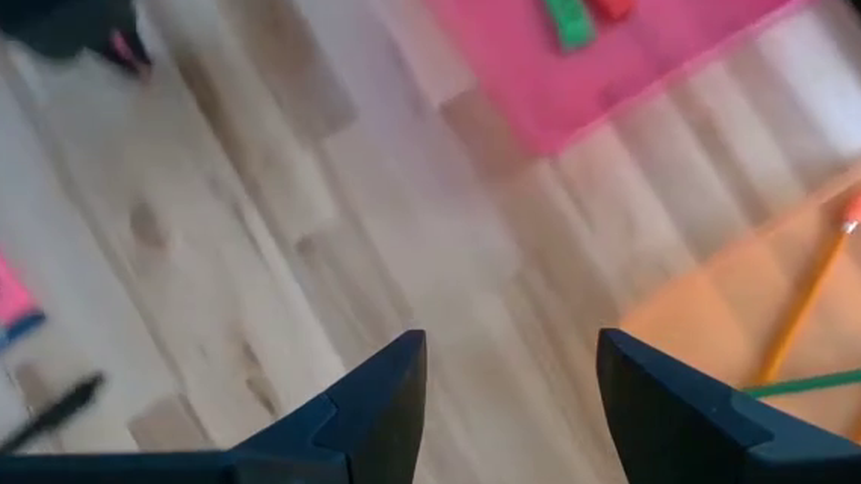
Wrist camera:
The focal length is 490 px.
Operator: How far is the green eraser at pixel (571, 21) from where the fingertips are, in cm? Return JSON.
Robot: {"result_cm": 27.6}
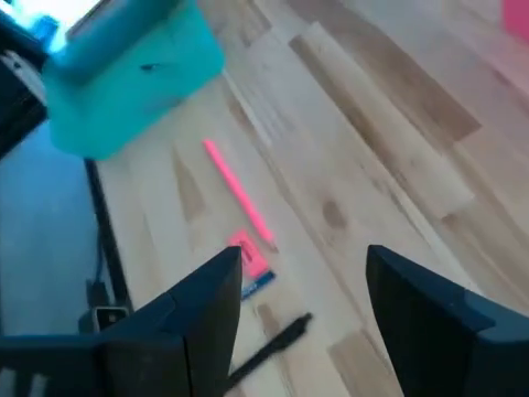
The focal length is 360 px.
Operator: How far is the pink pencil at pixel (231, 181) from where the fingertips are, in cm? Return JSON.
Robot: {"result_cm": 30.4}
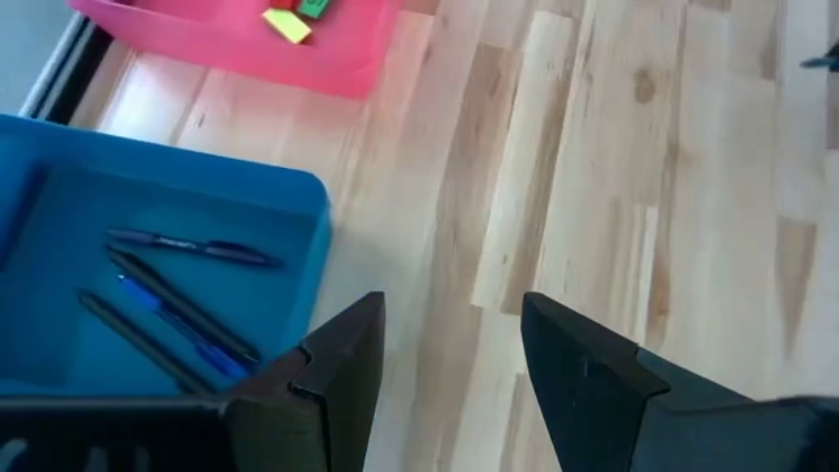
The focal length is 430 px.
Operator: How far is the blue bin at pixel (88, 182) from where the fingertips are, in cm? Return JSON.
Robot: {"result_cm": 37.0}
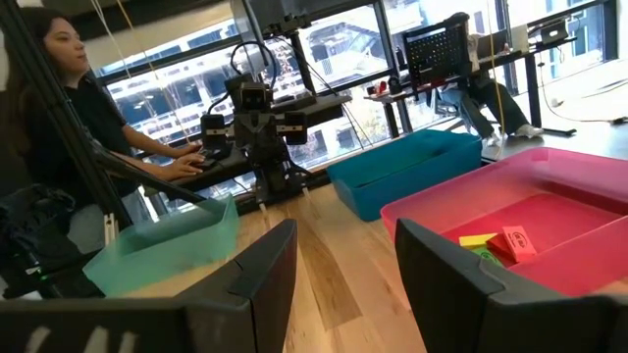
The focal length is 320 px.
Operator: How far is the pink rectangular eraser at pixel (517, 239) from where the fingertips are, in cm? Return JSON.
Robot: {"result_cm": 33.6}
